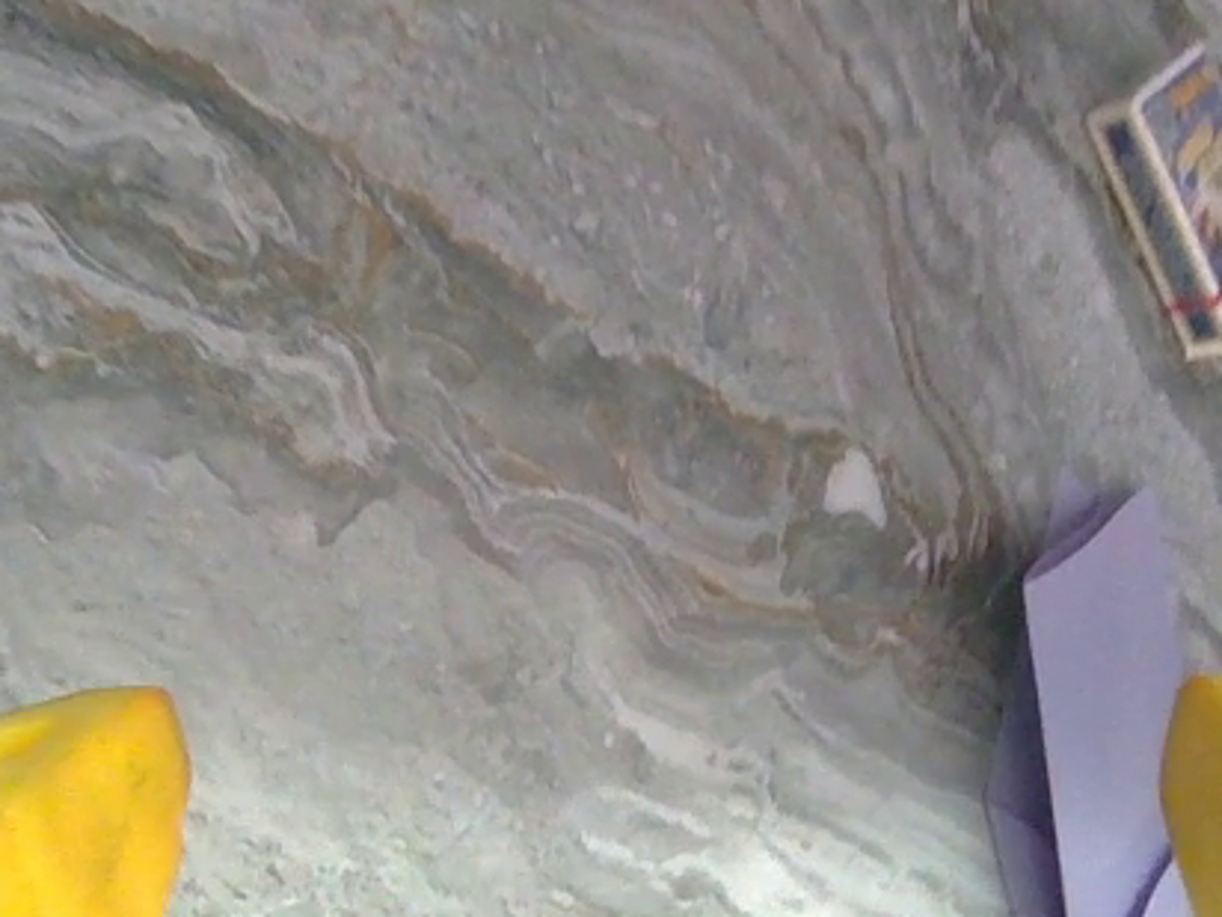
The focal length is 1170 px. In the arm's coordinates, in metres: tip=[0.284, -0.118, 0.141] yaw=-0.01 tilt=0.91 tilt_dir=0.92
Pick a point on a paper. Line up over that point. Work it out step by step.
Paper: pixel (1095, 894)
Spot straight below the gripper: (203, 667)
Gap right in the picture ≈ 0.233 m
Gap up in the picture ≈ -0.066 m
Picture right, in the arm's axes = (cos(yaw), sin(yaw)) = (cos(-0.01), sin(-0.01)) = (1.000, -0.010)
Picture up, in the arm's axes = (-sin(yaw), cos(yaw)) = (0.010, 1.000)
Move = gap right * picture right + gap up * picture up = 0.233 * (1.000, -0.010) + (-0.066) * (0.010, 1.000) = (0.232, -0.068) m
New position = tip + move = (0.284, -0.118) + (0.232, -0.068) = (0.516, -0.186) m
Length of the move = sqrt(0.232^2 + (-0.068)^2) = 0.242 m
Lined up before moving (within 0.02 m)? 0.242 >= 0.02, so no
